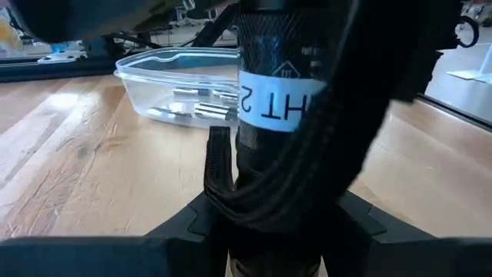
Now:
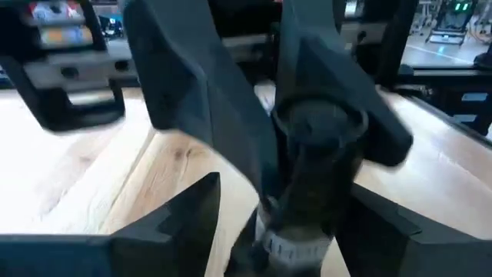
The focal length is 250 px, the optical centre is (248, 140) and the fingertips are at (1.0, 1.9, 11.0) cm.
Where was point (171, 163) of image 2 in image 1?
[71, 161]
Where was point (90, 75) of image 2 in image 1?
out of view
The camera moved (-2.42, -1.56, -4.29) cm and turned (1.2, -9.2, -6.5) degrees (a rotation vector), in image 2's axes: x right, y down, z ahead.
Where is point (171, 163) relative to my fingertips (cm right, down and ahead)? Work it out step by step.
In image 1: (71, 161)
Lens distortion: small
Without the rotation = (71, 161) rotated by (-1.2, 9.2, 6.5) degrees = (124, 148)
Disparity in x = 124 - 171 = -47 px
Pixels from centre = 124 - 248 = -124 px
Depth = (focal length * move right - pixels from centre * move ahead) / disparity = (250 * (-2.42) - (-124) * (-4.29)) / (-47) = (-605 - 531.96) / (-47) = -1136.96 / (-47) = 24.2 cm
Right of the camera = (x - centre x) * depth / focal length = (171 - 248) * 24.2 / 250 = -7.5 cm
Down from the camera = (y - centre y) * depth / focal length = (163 - 140) * 24.2 / 250 = 2.2 cm
Offset = (right, down, depth) - fingertips = (-7.5, 2.2, 24.2) - (1.0, 1.9, 11.0) = (-8.5, 0.3, 13.2) cm
Between the fingers? no
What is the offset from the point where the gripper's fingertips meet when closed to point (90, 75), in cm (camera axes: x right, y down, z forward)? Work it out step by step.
In image 1: out of view, so can't triangulate
Depth ≈ 11.6 cm
Right of the camera = (x - centre x) * depth / focal length = (90 - 248) * 11.6 / 250 = -7.3 cm
Down from the camera = (y - centre y) * depth / focal length = (75 - 140) * 11.6 / 250 = -3.0 cm
Offset = (right, down, depth) - fingertips = (-7.3, -3.0, 11.6) - (1.0, 1.9, 11.0) = (-8.3, -4.9, 0.6) cm
Between the fingers? no
